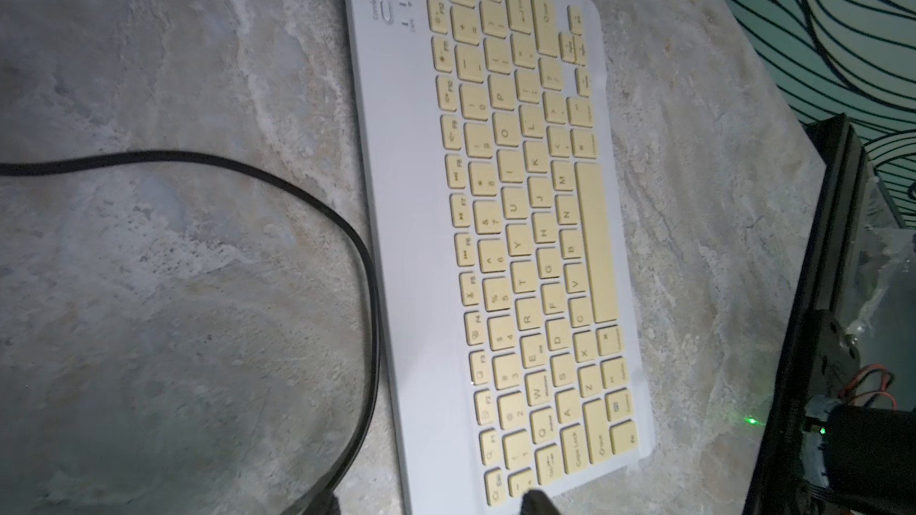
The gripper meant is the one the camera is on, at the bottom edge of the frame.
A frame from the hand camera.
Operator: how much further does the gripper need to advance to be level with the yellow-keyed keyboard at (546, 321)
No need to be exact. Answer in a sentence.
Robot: The axial distance from the jaws to the yellow-keyed keyboard at (546, 321) is 0.10 m.
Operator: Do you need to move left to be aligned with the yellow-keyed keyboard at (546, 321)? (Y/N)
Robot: N
